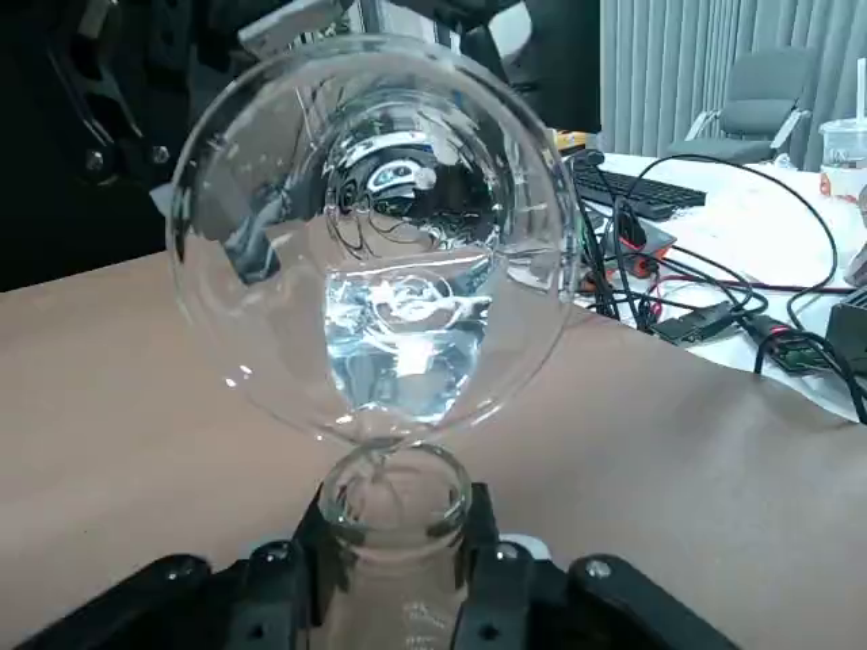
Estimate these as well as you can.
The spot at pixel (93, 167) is 25 cm above the table.
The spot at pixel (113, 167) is 25 cm above the table.
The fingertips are 15 cm off the table.
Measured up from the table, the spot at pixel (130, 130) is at 26 cm.
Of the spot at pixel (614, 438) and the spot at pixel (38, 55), the spot at pixel (614, 438) is lower.
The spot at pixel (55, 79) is 28 cm above the table.
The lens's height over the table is 27 cm.
